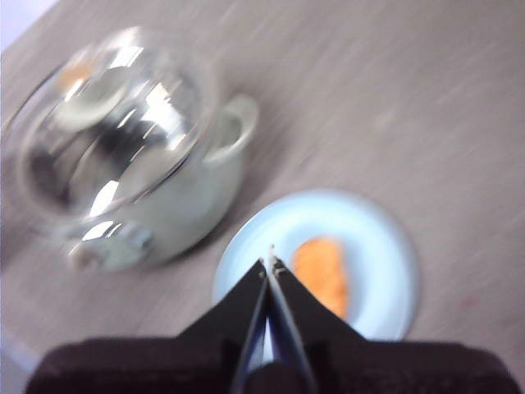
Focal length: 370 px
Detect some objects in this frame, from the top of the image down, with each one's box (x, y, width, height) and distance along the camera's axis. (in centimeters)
1. glass pot lid: [7, 28, 210, 199]; 48.2 cm
2. silver metal pot: [7, 28, 251, 242]; 51.1 cm
3. light blue plate: [213, 190, 205, 151]; 39.2 cm
4. orange food item: [293, 237, 56, 81]; 35.6 cm

